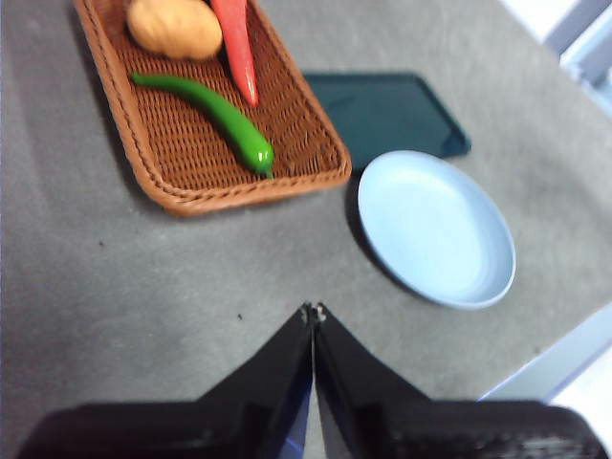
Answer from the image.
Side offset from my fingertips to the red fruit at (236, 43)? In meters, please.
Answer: 0.082 meters left
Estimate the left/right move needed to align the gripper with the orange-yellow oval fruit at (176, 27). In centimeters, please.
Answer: 13.5 centimeters left
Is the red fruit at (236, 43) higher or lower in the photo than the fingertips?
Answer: higher
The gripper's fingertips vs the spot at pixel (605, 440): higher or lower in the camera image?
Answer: higher
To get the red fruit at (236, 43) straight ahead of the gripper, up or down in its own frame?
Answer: up
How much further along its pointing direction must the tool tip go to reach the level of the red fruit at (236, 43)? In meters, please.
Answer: 0.393 meters
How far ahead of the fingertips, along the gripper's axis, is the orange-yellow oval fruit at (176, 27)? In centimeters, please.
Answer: 35.8 centimeters
